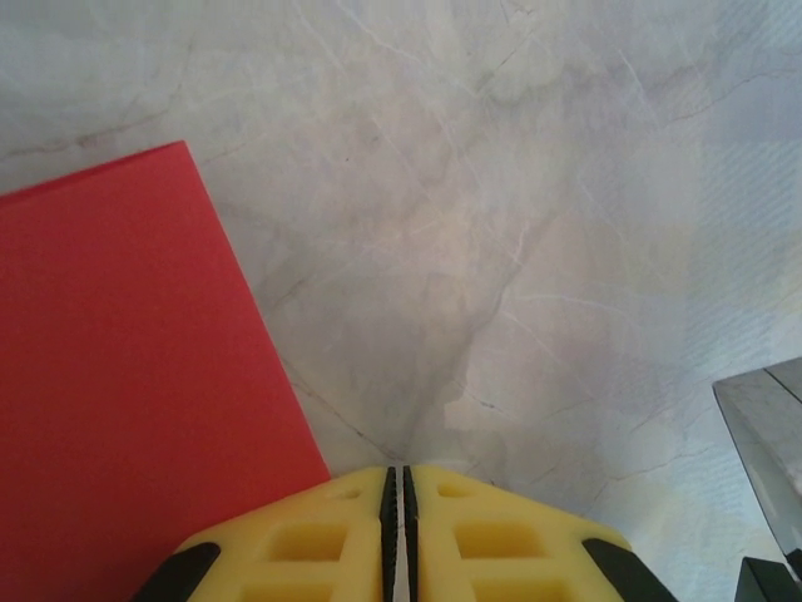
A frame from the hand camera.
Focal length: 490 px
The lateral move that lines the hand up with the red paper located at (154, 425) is 3 cm to the left.
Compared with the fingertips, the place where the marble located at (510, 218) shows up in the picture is higher.
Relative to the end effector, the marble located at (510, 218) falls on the right.
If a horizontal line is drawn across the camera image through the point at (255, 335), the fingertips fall below it.
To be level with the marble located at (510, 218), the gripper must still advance 3 cm.
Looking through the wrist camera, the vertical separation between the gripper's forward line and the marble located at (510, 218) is 4 cm up.
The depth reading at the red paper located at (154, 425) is 6 cm.
